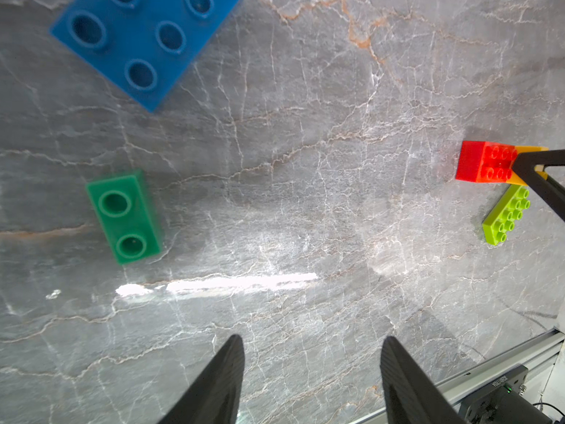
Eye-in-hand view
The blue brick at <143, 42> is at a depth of 9 centimeters.
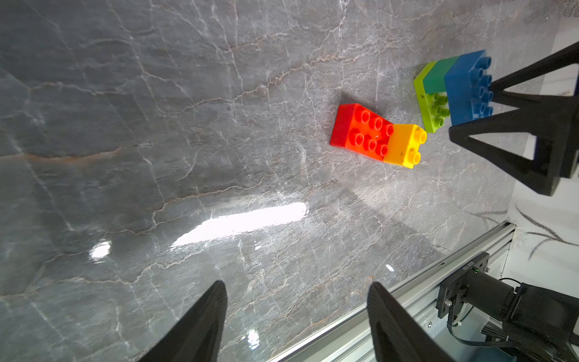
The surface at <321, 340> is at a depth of 22 centimeters.
